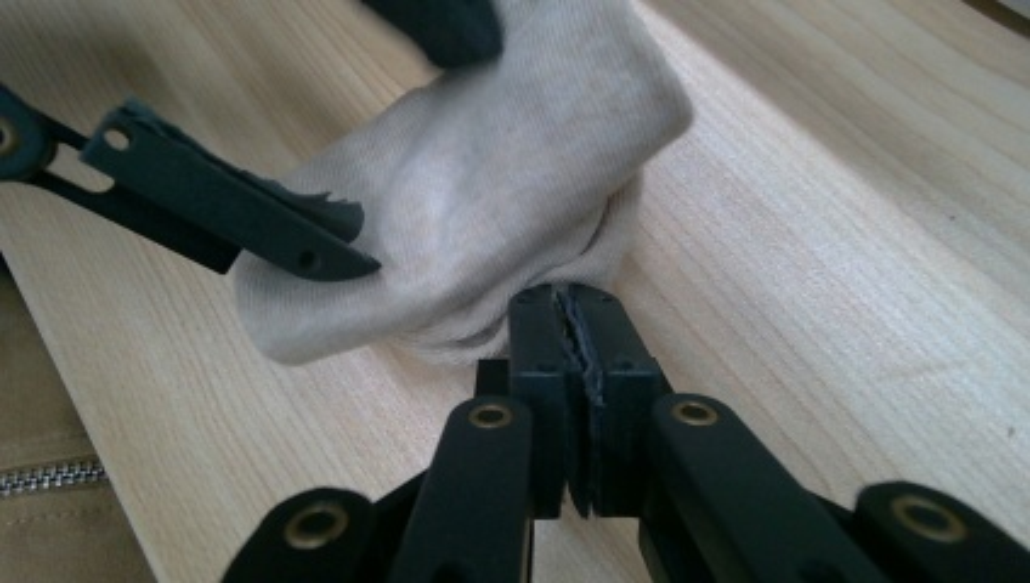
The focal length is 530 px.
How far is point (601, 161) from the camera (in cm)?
8.3
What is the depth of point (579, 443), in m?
0.07
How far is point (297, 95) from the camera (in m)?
0.14
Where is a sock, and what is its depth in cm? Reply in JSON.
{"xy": [487, 171], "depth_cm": 9.0}
